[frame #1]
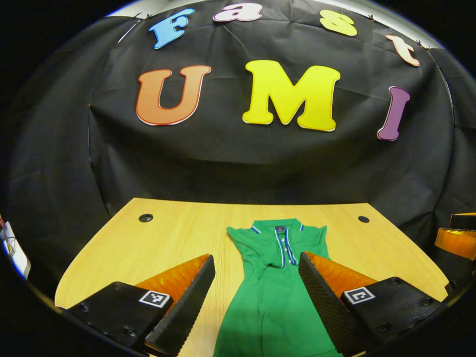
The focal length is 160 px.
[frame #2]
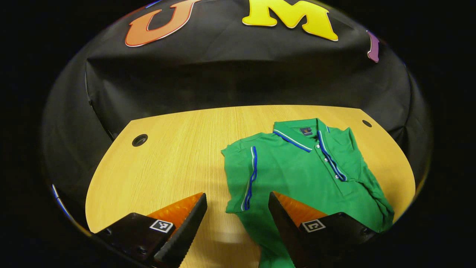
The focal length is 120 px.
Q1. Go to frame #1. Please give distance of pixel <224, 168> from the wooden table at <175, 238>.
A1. About 29.5cm.

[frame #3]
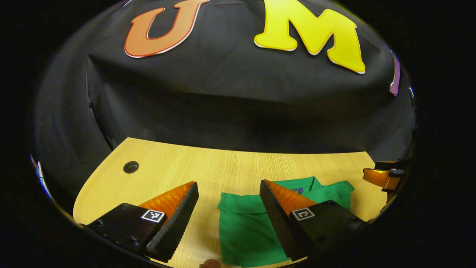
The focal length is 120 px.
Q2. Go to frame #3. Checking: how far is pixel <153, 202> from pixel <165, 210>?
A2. About 1.6cm.

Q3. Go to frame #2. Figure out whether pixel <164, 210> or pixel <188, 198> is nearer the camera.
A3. Pixel <164, 210>.

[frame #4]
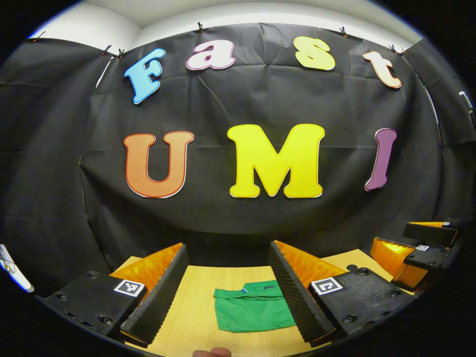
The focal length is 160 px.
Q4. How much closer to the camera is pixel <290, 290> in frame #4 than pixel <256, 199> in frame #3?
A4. 12.9cm.

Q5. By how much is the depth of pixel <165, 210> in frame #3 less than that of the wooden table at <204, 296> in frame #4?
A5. 29.8cm.

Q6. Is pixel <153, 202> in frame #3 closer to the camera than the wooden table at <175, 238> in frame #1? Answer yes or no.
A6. Yes.

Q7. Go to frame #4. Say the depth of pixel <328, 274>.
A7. About 7.4cm.

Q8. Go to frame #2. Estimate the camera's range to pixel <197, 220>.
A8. About 8.4cm.

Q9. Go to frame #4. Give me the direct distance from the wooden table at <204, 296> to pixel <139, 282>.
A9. About 46.0cm.

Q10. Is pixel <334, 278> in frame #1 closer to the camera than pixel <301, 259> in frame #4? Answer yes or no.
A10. Yes.

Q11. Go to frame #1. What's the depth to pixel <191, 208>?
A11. About 51.3cm.

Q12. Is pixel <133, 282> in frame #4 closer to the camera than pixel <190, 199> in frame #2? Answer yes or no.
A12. Yes.

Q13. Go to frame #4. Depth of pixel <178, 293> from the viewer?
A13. About 35.4cm.

